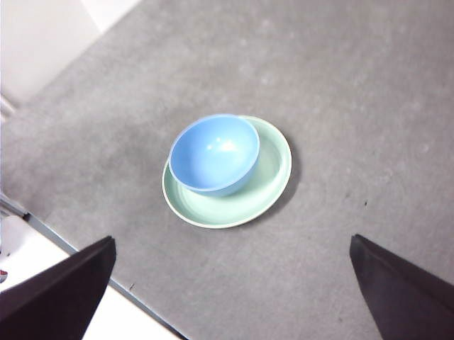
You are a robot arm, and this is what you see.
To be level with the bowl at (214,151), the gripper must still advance 378 millimetres.
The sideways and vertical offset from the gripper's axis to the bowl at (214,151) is 29 millimetres left and 86 millimetres down.
